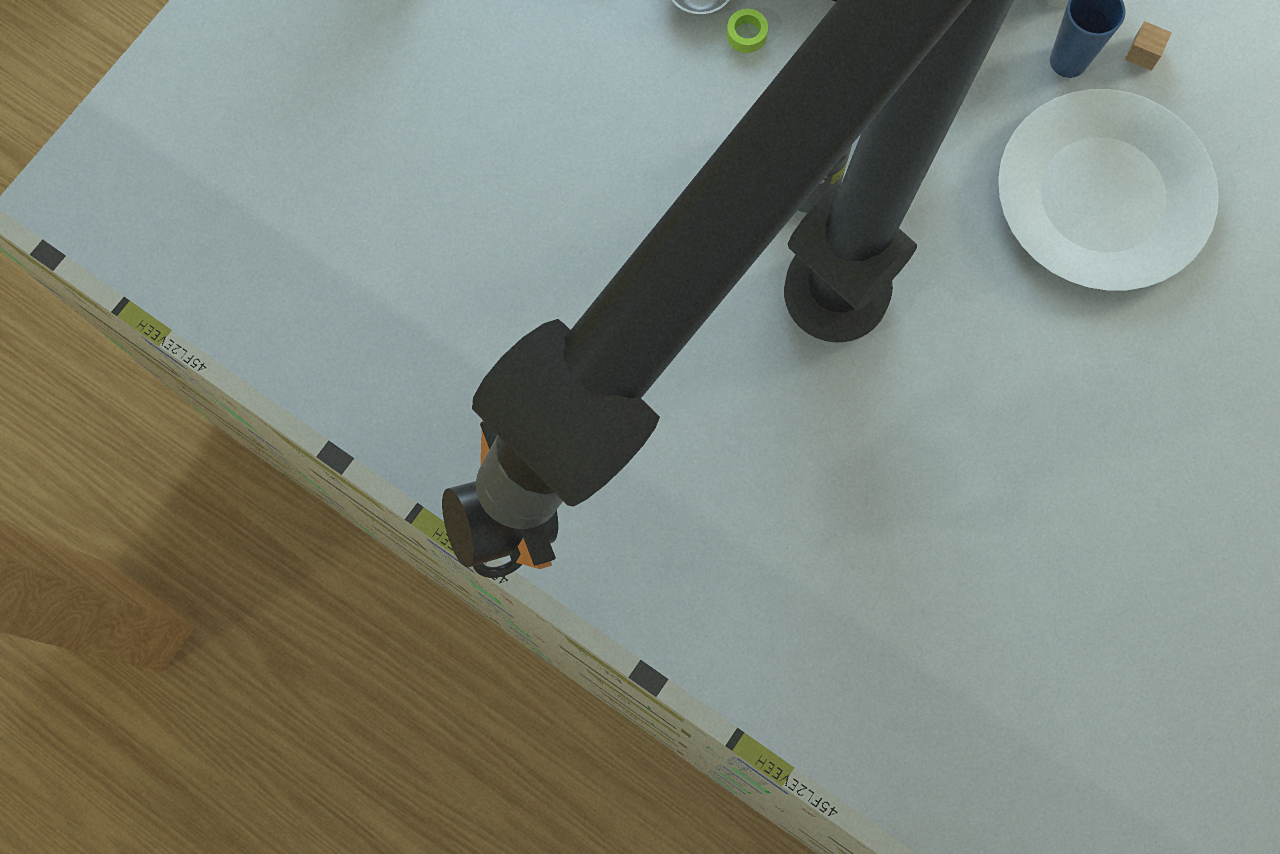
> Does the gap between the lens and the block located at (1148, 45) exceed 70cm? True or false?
True.
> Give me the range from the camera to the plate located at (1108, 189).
166cm.
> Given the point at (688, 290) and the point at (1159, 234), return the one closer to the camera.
The point at (688, 290).
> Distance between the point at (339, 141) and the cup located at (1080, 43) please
87cm.
